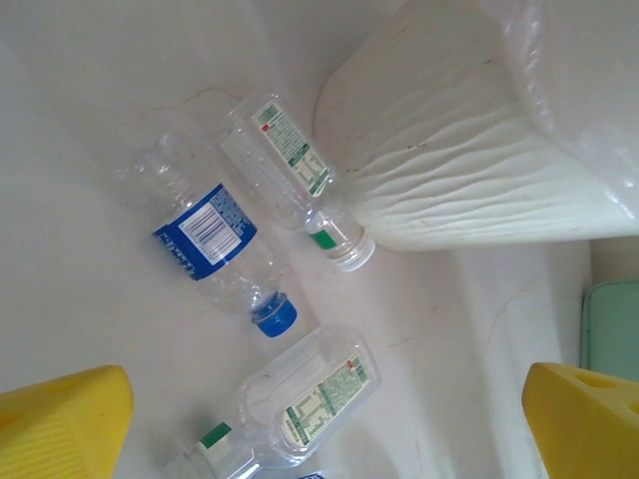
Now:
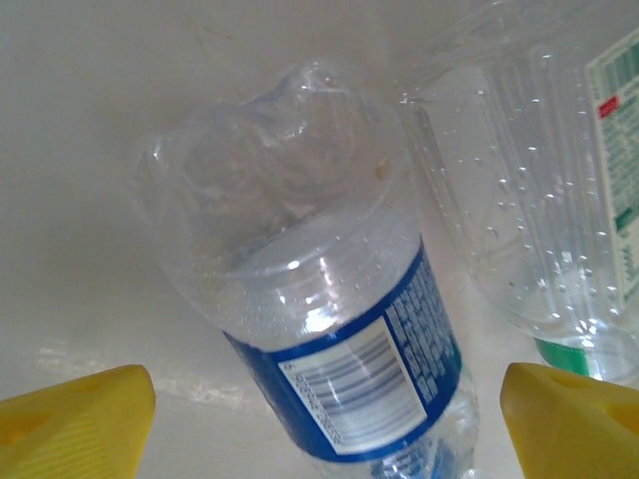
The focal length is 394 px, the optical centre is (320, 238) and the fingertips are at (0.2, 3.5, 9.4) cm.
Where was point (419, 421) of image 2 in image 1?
[239, 242]
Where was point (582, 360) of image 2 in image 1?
[325, 233]
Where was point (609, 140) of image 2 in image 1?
[270, 137]
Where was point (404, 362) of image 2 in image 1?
[223, 219]
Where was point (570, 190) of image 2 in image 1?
[266, 155]
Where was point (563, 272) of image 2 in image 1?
[282, 186]
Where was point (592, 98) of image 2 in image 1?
[258, 126]
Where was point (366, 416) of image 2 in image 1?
[217, 240]
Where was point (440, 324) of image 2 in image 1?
[238, 211]
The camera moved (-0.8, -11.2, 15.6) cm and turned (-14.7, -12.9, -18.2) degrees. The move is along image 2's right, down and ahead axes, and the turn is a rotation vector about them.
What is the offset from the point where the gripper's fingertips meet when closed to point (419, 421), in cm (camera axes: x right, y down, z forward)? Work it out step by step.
Match in image 1: (239, 242)
Lens distortion: small
Without the rotation = (239, 242) rotated by (14.7, 12.9, 18.2) degrees = (346, 129)
Disparity in y = 129 − 421 = -292 px
Pixels from centre = 129 − 238 = -109 px
Depth = (focal length × move down − pixels from centre × move ahead) ÷ disparity = (394 × (-11.2) − (-109) × 15.6) ÷ (-292) = (-4412.8 − (-1700.4)) ÷ (-292) = -2712.4 ÷ (-292) = 9.3 cm
Right of the camera = (x − centre x) × depth ÷ focal length = (419 − 320) × 9.3 ÷ 394 = 2.3 cm
Down from the camera = (y − centre y) × depth ÷ focal length = (421 − 238) × 9.3 ÷ 394 = 4.3 cm
From the fingertips = (right, down, depth) − fingertips = (2.3, 4.3, 9.3) − (0.2, 3.5, 9.4) = (2.1, 0.8, -0.1) cm
Between the fingers? maybe
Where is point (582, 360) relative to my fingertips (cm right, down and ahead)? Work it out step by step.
Match in image 1: (325, 233)
Lens distortion: small
Without the rotation = (325, 233) rotated by (14.7, 12.9, 18.2) degrees = (435, 146)
Disparity in y = 146 − 360 = -214 px
Pixels from centre = 146 − 238 = -92 px
Depth = (focal length × move down − pixels from centre × move ahead) ÷ disparity = (394 × (-11.2) − (-92) × 15.6) ÷ (-214) = (-4412.8 − (-1435.2)) ÷ (-214) = -2977.6 ÷ (-214) = 13.9 cm
Right of the camera ≈ 9.4 cm
Down from the camera ≈ 4.4 cm
From the fingertips = (right, down, depth) − fingertips = (9.4, 4.4, 13.9) − (0.2, 3.5, 9.4) = (9.2, 0.9, 4.5) cm
Between the fingers? no
